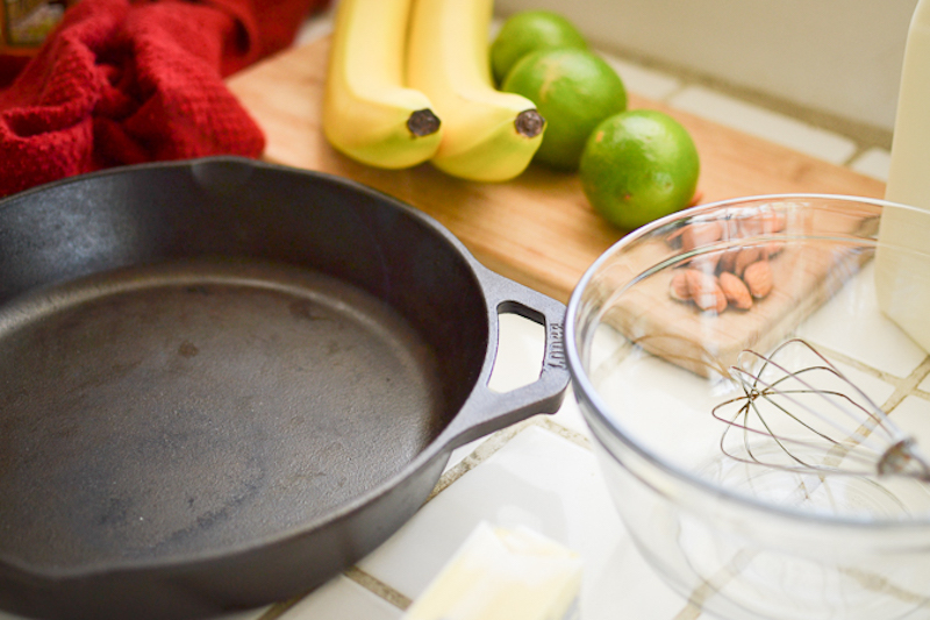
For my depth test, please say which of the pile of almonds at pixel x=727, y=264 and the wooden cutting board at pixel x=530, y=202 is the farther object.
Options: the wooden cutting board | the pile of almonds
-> the wooden cutting board
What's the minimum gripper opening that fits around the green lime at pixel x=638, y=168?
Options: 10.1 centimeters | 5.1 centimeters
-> 5.1 centimeters
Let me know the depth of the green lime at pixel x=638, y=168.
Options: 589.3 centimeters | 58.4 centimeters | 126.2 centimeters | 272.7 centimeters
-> 58.4 centimeters
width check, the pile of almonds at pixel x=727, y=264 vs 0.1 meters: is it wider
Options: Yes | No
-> No
